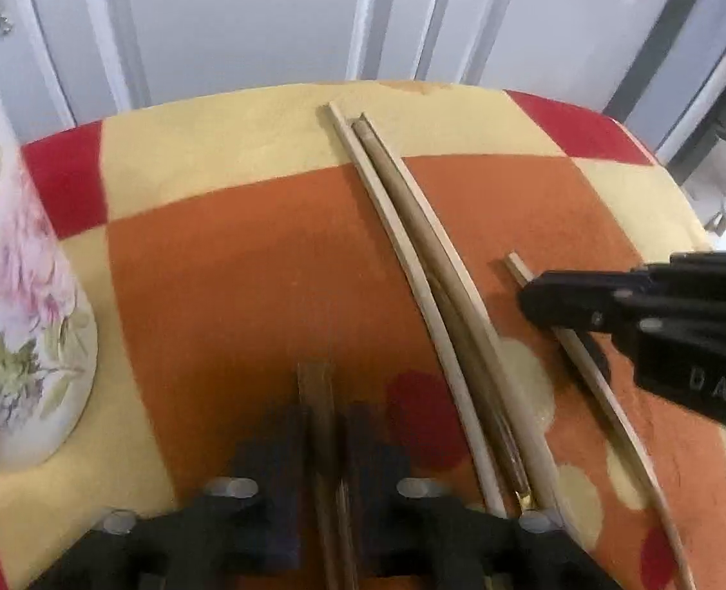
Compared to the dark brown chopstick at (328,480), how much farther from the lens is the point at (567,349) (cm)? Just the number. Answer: 4.1
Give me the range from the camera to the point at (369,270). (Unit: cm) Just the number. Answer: 15.6
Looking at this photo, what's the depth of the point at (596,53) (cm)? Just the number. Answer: 49.6
